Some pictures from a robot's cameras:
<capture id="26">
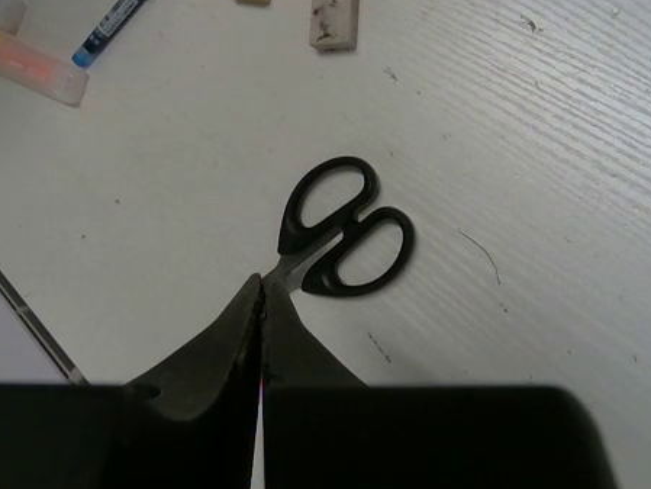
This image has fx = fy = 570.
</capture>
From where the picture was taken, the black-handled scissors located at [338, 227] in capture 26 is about 26.7 centimeters away.
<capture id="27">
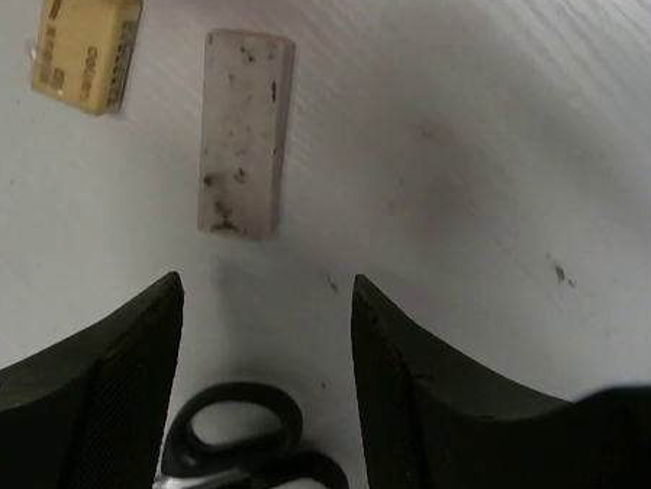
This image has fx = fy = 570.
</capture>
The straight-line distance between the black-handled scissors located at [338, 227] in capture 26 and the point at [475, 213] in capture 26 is 6.2 centimeters.
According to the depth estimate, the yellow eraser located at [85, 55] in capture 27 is 14.3 centimeters from the camera.
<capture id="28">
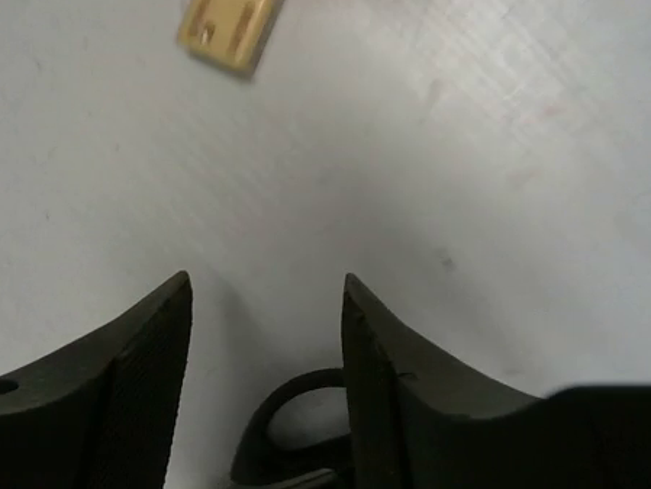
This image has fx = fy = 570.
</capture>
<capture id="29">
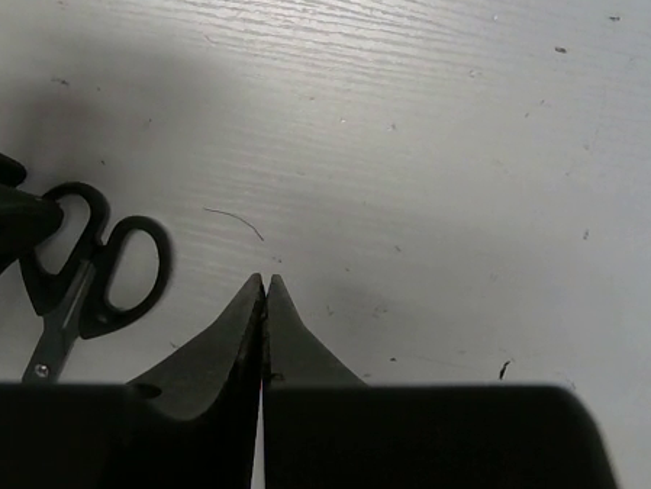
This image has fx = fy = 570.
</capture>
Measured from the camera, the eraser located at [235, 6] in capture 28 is 15.4 centimeters away.
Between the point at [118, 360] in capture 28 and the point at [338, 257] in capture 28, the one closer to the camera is the point at [118, 360] in capture 28.
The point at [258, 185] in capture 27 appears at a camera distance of 15.0 centimeters.
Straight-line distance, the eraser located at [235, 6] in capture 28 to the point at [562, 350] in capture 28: 13.6 centimeters.
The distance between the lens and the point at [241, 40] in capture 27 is 13.6 centimeters.
